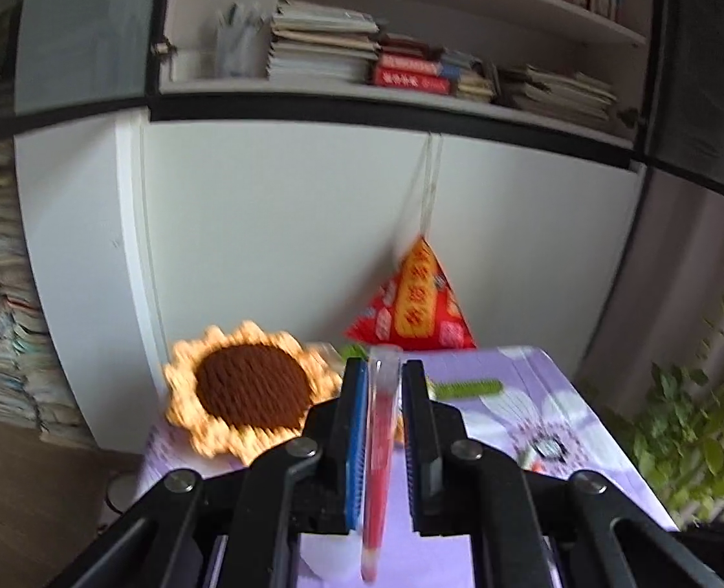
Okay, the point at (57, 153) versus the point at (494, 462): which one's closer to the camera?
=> the point at (494, 462)
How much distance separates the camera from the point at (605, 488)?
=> approx. 2.4 in
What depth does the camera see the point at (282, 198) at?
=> approx. 26.0 in
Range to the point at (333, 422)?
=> approx. 3.6 in
